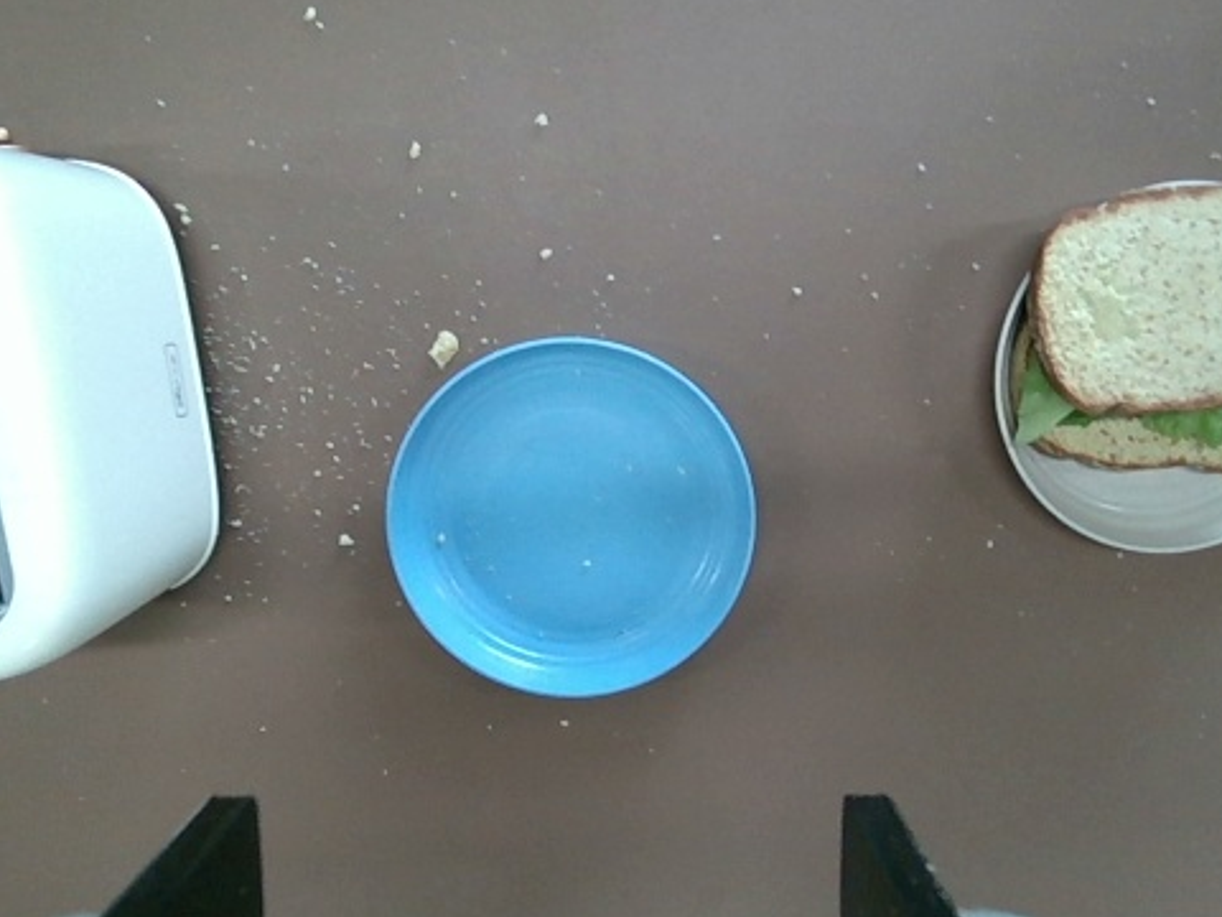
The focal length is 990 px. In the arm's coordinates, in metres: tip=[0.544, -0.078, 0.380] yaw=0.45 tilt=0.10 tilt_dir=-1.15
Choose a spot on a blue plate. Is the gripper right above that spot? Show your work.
Blue plate: at (568, 515)
Going straight down, the gripper lands at: (599, 427)
Error right in the image ≈ -0.018 m
Error up in the image ≈ -0.049 m
Image right, in the arm's axes = (cos(yaw), sin(yaw)) = (cos(0.45), sin(0.45)) = (0.900, 0.435)
Image up, in the arm's axes = (-sin(yaw), cos(yaw)) = (-0.435, 0.900)
Move = error right × image right + error up × image up = -0.018 × (0.900, 0.435) + (-0.049) × (-0.435, 0.900) = (0.005, -0.052) m
Target = tip + move = (0.544, -0.078) + (0.005, -0.052) = (0.549, -0.130) m
Length of the move = √(0.005² + (-0.052)²) = 0.052 m
Lined up (within 0.02 m)? 0.052 ≥ 0.02, so no
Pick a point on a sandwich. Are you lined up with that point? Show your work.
Sandwich: at (1192, 296)
Going straight down, the gripper lands at: (599, 427)
Error right in the image ≈ 0.291 m
Error up in the image ≈ 0.068 m
Image right, in the arm's axes = (cos(yaw), sin(yaw)) = (cos(0.45), sin(0.45)) = (0.900, 0.435)
Image up, in the arm's axes = (-sin(yaw), cos(yaw)) = (-0.435, 0.900)
Move = error right × image right + error up × image up = 0.291 × (0.900, 0.435) + 0.068 × (-0.435, 0.900) = (0.232, 0.188) m
Target = tip + move = (0.544, -0.078) + (0.232, 0.188) = (0.776, 0.110) m
Length of the move = √(0.232² + 0.188²) = 0.299 m
Lined up (within 0.02 m)? 0.299 ≥ 0.02, so no
